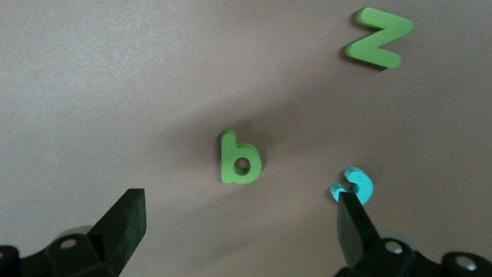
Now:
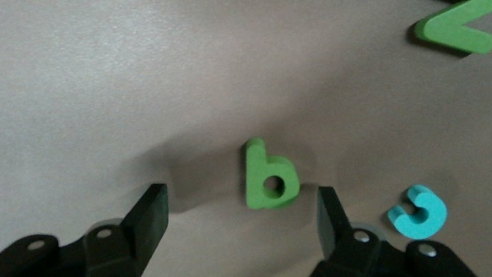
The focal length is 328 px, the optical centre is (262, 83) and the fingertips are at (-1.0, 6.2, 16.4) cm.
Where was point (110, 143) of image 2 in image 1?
[118, 133]
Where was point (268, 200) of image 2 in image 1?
[238, 176]
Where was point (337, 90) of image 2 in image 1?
[290, 94]
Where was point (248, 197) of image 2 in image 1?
[222, 174]
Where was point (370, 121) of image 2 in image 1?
[315, 117]
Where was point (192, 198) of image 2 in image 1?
[178, 175]
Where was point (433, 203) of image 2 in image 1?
[362, 179]
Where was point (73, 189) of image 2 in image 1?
[88, 168]
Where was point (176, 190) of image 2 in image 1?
[167, 168]
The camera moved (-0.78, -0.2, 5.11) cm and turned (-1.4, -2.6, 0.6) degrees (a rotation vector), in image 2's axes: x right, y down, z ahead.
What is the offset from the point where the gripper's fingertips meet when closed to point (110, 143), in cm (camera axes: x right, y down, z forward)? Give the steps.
In image 1: (118, 133)
Lens distortion: small
With the camera's turn undone = (118, 133) rotated by (1.4, 2.6, -0.6) degrees = (136, 125)
Shift in x = 136 - 110 = 26 px
Pixels from centre = 136 - 262 = -126 px
Depth = (focal length * move right - pixels from centre * move ahead) / shift = (328 * (-0.78) - (-126) * 5.11) / 26 = (-255.84 - (-643.86)) / 26 = 388.02 / 26 = 14.9 cm
Right of the camera = (x - centre x) * depth / focal length = (110 - 262) * 14.9 / 328 = -6.9 cm
Down from the camera = (y - centre y) * depth / focal length = (143 - 83) * 14.9 / 328 = 2.7 cm
Offset = (right, down, depth) - fingertips = (-6.9, 2.7, 14.9) - (-1.0, 6.2, 16.4) = (-5.9, -3.5, -1.5) cm
If I closed now, would that point be between the fingertips? no
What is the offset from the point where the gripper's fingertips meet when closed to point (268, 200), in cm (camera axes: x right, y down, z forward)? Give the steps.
In image 1: (238, 176)
Lens distortion: small
With the camera's turn undone = (238, 176) rotated by (1.4, 2.6, -0.6) degrees = (254, 167)
Shift in y = 167 - 200 = -33 px
Pixels from centre = 167 - 83 = 84 px
Depth = (focal length * move down - pixels from centre * move ahead) / shift = (328 * (-0.2) - 84 * 5.11) / (-33) = (-65.6 - 429.24) / (-33) = -494.84 / (-33) = 15.0 cm
Right of the camera = (x - centre x) * depth / focal length = (268 - 262) * 15.0 / 328 = 0.3 cm
Down from the camera = (y - centre y) * depth / focal length = (200 - 83) * 15.0 / 328 = 5.4 cm
Offset = (right, down, depth) - fingertips = (0.3, 5.4, 15.0) - (-1.0, 6.2, 16.4) = (1.3, -0.8, -1.4) cm
If I closed now, would that point be between the fingertips? yes
